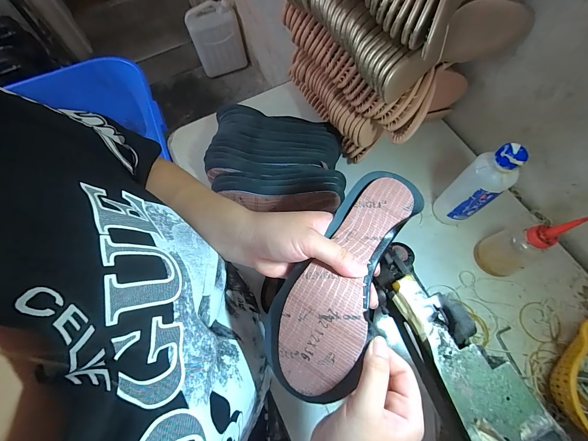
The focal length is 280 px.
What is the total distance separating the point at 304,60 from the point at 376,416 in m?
0.502

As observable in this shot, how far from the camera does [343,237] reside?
0.280m

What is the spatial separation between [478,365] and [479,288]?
23.2cm

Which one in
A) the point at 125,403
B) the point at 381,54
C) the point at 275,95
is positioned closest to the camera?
the point at 125,403

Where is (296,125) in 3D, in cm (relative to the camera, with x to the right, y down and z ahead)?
(0.5, -17.1, 50.9)

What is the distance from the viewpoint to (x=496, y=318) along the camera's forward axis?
429mm

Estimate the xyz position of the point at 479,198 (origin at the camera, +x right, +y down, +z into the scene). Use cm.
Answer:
(25.8, -3.1, 39.7)

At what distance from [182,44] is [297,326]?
6.257 feet

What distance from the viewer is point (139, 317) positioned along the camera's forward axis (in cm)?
19.3

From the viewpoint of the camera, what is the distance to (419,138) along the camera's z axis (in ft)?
1.897

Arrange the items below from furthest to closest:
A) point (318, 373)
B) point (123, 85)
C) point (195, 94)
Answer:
point (195, 94) → point (123, 85) → point (318, 373)

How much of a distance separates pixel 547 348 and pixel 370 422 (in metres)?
0.370

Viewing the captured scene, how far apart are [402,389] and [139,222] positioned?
255mm

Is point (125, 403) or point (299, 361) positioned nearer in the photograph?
point (125, 403)

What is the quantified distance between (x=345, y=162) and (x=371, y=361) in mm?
405

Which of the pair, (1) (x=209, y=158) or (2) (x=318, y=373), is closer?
(2) (x=318, y=373)

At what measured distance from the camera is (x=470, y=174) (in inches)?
15.55

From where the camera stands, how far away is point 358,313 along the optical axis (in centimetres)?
25.0

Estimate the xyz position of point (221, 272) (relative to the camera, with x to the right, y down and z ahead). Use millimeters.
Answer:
(-78, 56, 306)

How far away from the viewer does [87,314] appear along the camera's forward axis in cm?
16.7

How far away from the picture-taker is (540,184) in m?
0.456

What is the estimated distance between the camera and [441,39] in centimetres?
34.5

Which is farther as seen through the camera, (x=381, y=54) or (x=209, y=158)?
(x=209, y=158)
